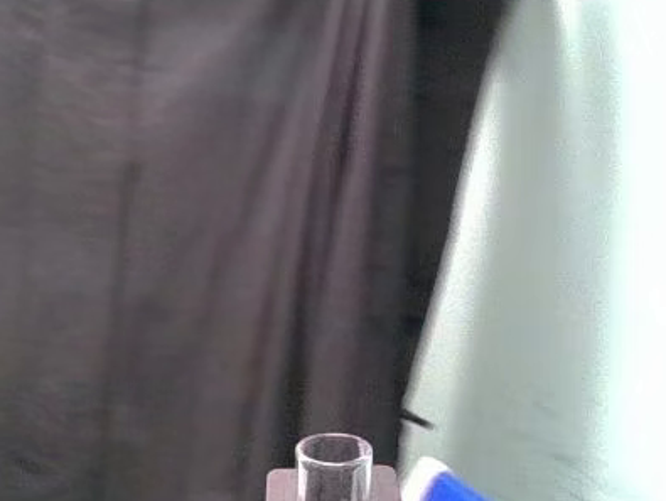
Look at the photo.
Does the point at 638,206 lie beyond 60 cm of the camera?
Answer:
Yes.
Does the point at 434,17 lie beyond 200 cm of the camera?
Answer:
No.
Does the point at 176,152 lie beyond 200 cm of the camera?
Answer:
No.
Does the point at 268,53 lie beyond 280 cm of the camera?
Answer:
No.
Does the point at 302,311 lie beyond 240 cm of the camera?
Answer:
No.
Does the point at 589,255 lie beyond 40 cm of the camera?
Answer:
Yes.
